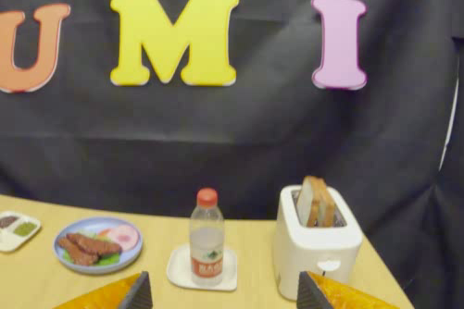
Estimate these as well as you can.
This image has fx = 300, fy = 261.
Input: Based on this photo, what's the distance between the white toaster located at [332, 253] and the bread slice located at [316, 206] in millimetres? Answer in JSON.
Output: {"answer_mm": 104}
